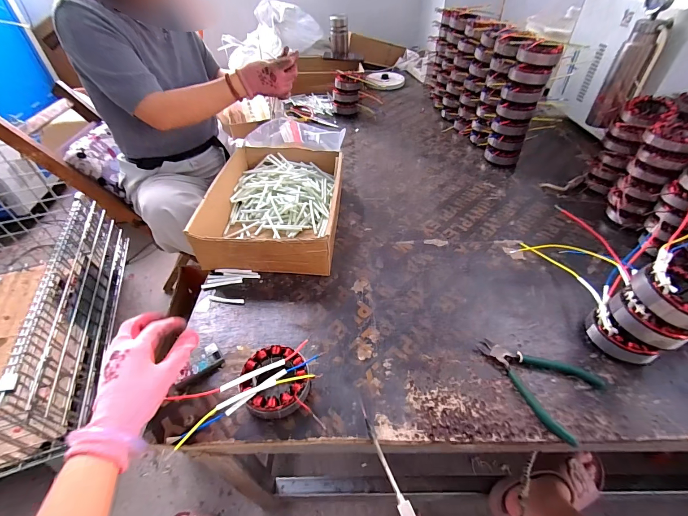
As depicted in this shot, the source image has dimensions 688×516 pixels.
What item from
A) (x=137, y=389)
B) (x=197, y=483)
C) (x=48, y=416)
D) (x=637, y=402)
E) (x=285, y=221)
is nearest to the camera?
(x=137, y=389)

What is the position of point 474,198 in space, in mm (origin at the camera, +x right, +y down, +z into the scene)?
(307, -140, 756)

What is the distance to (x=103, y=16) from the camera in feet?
2.21

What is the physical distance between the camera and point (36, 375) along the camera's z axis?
2.347 feet

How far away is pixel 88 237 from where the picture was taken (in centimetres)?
107.8

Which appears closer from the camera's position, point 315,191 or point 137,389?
point 137,389

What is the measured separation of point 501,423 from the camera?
40.1 centimetres

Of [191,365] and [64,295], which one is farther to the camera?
[64,295]

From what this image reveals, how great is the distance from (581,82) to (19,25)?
7.579 feet

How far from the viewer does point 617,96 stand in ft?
2.39

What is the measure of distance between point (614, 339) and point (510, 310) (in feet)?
0.44

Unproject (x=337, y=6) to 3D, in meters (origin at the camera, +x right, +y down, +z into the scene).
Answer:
(-0.035, -1.260, 1.606)

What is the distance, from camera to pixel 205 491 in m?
0.83

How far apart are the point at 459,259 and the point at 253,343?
398mm

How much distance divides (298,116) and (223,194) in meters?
0.54

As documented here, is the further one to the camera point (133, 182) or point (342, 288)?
point (133, 182)

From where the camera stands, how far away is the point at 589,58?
34.22 inches

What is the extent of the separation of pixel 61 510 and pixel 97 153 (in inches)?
39.12

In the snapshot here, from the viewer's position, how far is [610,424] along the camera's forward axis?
0.40 metres

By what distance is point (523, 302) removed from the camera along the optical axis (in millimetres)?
533

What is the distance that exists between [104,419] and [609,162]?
98.8 cm

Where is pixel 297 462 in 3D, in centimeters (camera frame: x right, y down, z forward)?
(-12.4, 54.4, 85.5)

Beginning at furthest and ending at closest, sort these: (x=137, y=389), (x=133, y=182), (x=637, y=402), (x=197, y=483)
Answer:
(x=133, y=182)
(x=197, y=483)
(x=637, y=402)
(x=137, y=389)
